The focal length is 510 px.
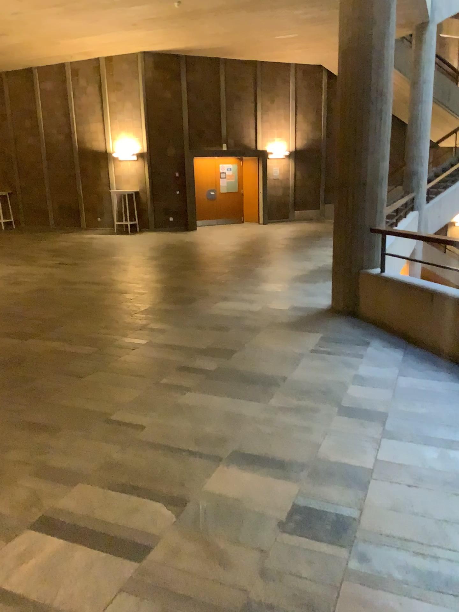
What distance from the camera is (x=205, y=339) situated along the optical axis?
4750mm

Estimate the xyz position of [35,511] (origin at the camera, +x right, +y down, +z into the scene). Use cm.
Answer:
(-89, 98, 235)

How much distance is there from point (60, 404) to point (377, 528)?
222 cm

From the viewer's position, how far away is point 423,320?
4410mm

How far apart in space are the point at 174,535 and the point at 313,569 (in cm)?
60

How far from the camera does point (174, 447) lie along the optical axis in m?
2.90

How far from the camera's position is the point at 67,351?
4.53m

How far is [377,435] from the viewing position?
116 inches

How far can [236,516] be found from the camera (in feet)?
7.51

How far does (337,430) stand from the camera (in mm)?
3033

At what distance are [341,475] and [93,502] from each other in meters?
1.23

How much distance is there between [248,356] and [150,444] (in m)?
1.56

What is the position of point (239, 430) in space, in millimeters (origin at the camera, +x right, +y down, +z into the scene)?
(64, 793, 3072)

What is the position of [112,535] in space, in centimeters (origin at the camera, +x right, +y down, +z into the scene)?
(-50, 101, 218)

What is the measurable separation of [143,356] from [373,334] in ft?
7.07

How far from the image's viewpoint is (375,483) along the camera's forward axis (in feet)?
8.23

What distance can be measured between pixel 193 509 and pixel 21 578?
0.76 metres

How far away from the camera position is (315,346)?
177 inches
